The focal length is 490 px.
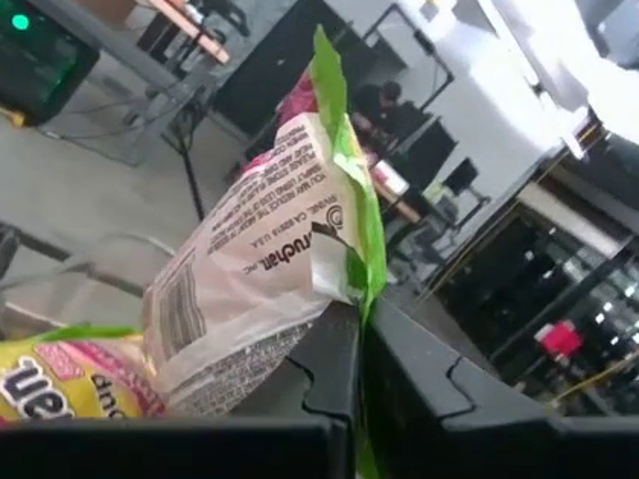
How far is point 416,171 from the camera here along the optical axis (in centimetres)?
435.2

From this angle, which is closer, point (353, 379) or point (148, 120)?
point (353, 379)

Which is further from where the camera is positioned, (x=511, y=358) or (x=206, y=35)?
(x=511, y=358)

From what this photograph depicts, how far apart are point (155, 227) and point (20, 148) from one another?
709mm

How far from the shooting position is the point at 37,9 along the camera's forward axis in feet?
7.051

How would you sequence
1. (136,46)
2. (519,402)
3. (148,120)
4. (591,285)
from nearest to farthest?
1. (519,402)
2. (136,46)
3. (148,120)
4. (591,285)

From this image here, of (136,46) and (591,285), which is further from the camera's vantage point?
(591,285)

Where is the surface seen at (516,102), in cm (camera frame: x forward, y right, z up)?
(439.0, 176.3, 122.7)

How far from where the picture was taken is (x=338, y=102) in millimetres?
109

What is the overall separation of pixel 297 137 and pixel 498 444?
0.084m

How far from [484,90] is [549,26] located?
2.467 ft

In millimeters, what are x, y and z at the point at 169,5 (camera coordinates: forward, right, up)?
(2451, -756, 1182)

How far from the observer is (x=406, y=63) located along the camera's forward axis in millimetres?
3997

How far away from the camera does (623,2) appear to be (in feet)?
10.616

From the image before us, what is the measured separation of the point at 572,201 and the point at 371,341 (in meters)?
5.139

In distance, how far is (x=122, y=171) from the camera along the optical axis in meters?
2.765

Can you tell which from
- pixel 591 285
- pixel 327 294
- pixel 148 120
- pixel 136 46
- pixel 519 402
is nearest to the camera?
pixel 519 402

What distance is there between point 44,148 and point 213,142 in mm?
1698

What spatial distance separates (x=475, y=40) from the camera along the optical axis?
4060mm

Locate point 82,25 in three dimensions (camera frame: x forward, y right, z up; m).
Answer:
(2.247, -1.097, 0.995)

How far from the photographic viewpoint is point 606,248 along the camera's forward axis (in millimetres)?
4348

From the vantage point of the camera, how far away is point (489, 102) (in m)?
4.335

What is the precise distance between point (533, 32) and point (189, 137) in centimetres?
287.1
